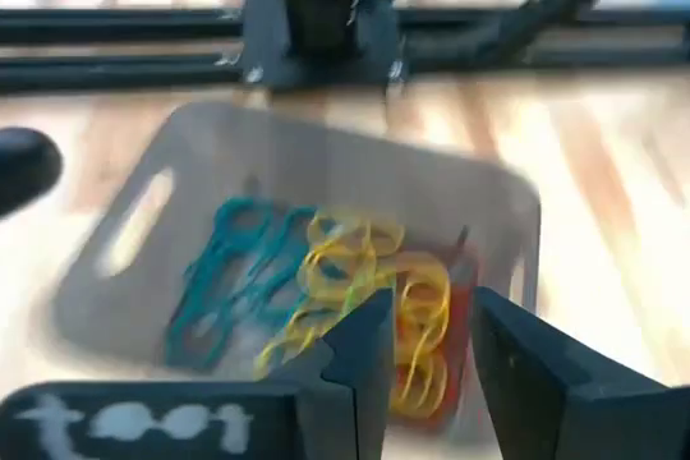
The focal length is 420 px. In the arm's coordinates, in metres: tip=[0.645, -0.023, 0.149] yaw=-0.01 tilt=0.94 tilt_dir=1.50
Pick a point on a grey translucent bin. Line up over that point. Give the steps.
Grey translucent bin: pixel (226, 148)
Where the gripper would land: (397, 408)
Gap right in the picture ≈ -0.122 m
Gap up in the picture ≈ 0.164 m
Picture right, in the arm's axes = (cos(yaw), sin(yaw)) = (cos(-0.01), sin(-0.01)) = (1.000, -0.010)
Picture up, in the arm's axes = (-sin(yaw), cos(yaw)) = (0.010, 1.000)
Move = gap right × picture right + gap up × picture up = -0.122 × (1.000, -0.010) + 0.164 × (0.010, 1.000) = (-0.120, 0.165) m
New position = tip + move = (0.645, -0.023) + (-0.120, 0.165) = (0.525, 0.142) m
Length of the move = √((-0.120)² + 0.165²) = 0.204 m
Already lined up (within 0.02 m)? 0.204 ≥ 0.02, so no
